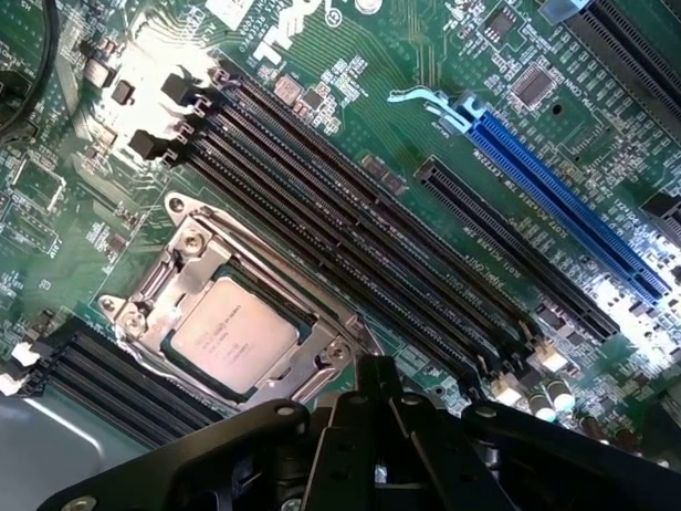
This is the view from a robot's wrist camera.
the camera and point (x=341, y=250) less than 100 mm apart? (Y/N) N
depth from camera for point (x=56, y=108) 148 mm
Based on this photo, what's the distance between point (x=56, y=108) and point (x=231, y=399)? 128 mm
Length of the straight line joining point (x=103, y=410) and point (x=191, y=320)? 72 mm
What's the distance to point (x=624, y=201) from the camera position? 144 mm
Point (x=253, y=418) vs point (x=191, y=320): is the first one farther from the camera? (Y/N) N
how far is point (x=253, y=418) from point (x=341, y=250) in real life 70 mm
